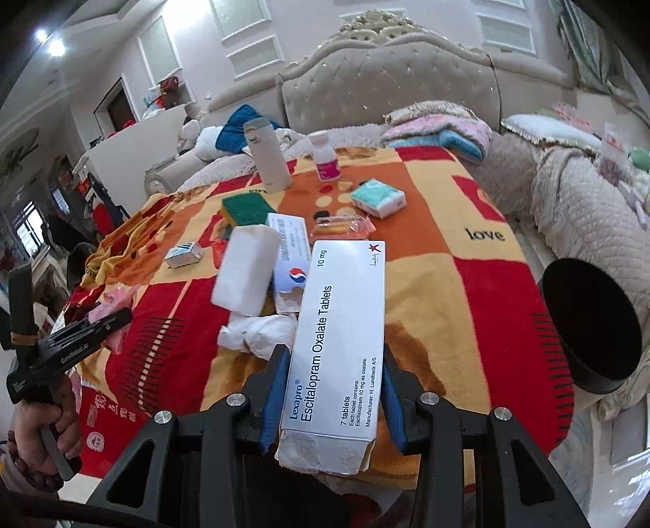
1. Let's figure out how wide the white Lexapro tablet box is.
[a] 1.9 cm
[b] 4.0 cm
b
